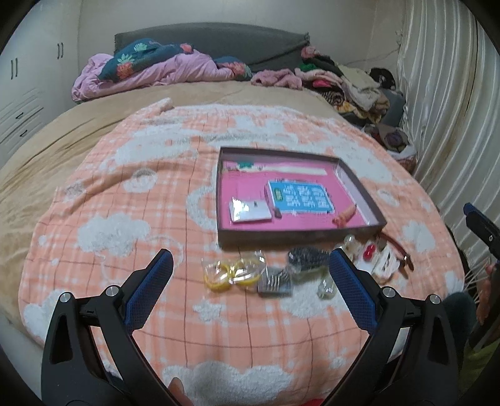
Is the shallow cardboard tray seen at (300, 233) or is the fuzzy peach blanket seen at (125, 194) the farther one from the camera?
It would be the fuzzy peach blanket.
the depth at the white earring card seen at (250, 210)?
30.9 cm or so.
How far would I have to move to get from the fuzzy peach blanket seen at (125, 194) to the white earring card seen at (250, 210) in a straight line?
They're about 24.0 cm apart.
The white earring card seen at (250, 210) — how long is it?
About 6.5 cm.
